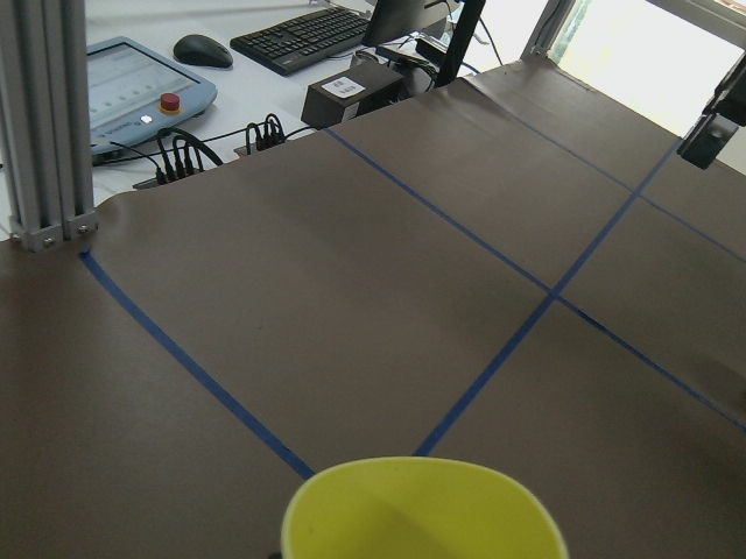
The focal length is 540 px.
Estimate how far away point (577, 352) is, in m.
0.622
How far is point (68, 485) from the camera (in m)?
0.370
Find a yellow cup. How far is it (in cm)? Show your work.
Position in the image: (408, 507)
Endpoints: (288, 507), (543, 507)
Size in the image = 543 - 288 = 255 px
Real size: about 8.6 cm
Depth = focal length * real size / size in the image = 540 * 8.6 / 255 = 18.2 cm
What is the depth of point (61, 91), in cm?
43.5
